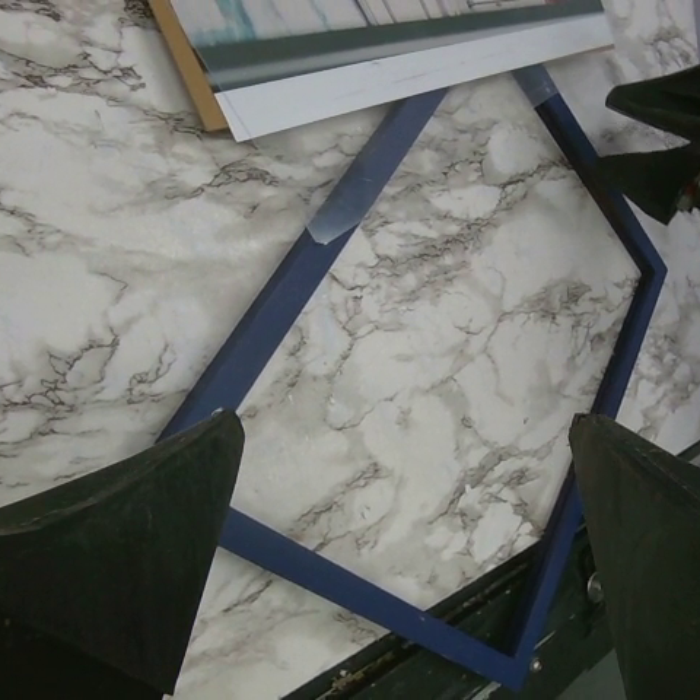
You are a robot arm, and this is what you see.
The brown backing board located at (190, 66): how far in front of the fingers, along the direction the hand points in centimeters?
approx. 21.8 centimetres
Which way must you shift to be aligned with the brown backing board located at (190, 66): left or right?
left
